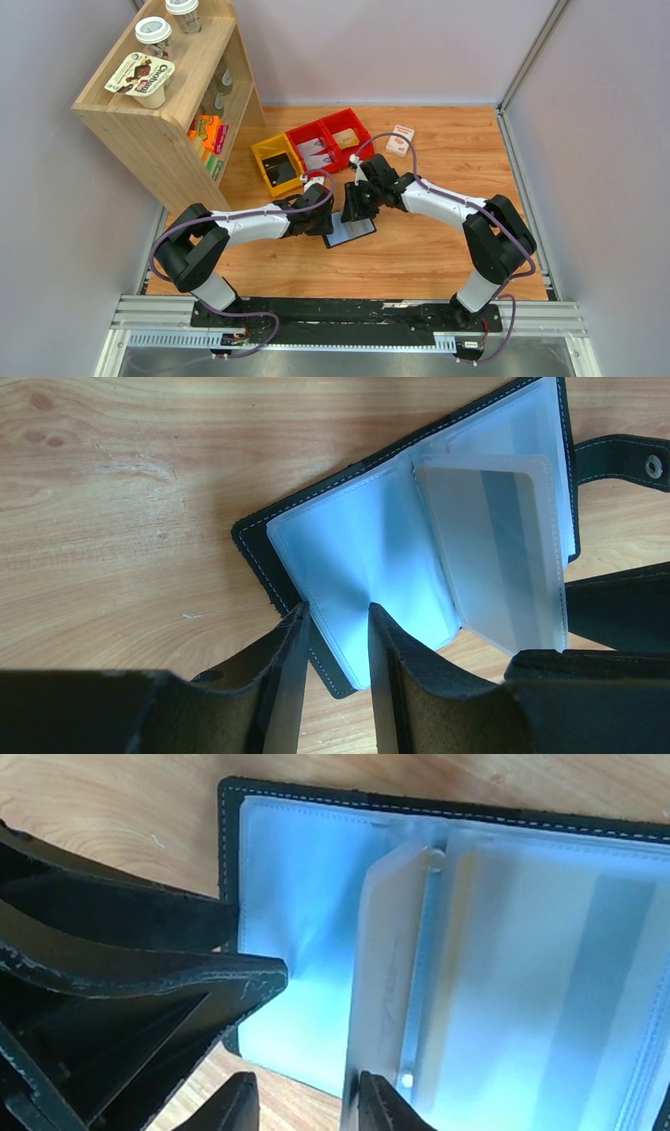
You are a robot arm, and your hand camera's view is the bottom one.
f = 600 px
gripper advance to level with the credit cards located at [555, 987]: 2.7 cm
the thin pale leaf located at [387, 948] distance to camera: 15.3 cm
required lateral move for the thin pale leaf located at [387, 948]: right
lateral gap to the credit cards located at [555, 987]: 7.3 cm to the right
